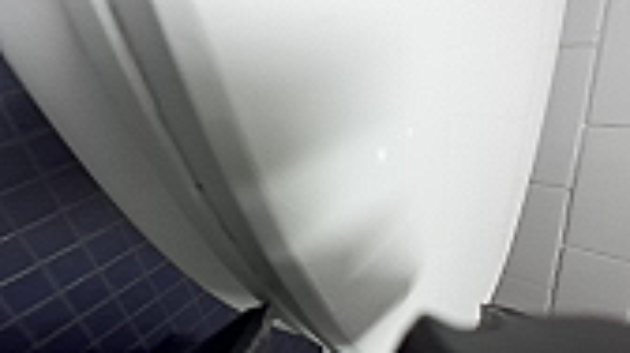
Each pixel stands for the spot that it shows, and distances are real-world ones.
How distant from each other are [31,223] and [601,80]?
666 millimetres

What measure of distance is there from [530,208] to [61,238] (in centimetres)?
61.5

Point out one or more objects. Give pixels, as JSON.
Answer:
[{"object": "glossy lid", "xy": [376, 140]}]

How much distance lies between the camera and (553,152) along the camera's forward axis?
1.235 ft

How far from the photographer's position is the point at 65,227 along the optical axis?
45.5 cm

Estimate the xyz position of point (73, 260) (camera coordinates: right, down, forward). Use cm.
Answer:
(-33.1, 10.5, 46.6)

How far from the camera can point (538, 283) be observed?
0.449 m

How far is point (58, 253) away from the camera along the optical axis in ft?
1.482

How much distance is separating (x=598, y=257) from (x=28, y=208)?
0.696m

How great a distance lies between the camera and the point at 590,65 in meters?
0.326

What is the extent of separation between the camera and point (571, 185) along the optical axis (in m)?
0.376

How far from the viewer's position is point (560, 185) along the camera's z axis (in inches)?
15.11

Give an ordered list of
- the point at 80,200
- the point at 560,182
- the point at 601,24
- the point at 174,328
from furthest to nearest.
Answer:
1. the point at 174,328
2. the point at 80,200
3. the point at 560,182
4. the point at 601,24

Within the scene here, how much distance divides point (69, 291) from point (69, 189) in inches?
5.60

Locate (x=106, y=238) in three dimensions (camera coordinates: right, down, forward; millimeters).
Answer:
(-301, 78, 495)

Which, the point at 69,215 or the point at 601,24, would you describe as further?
the point at 69,215

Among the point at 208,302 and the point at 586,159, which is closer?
the point at 586,159

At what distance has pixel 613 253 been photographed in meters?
0.377
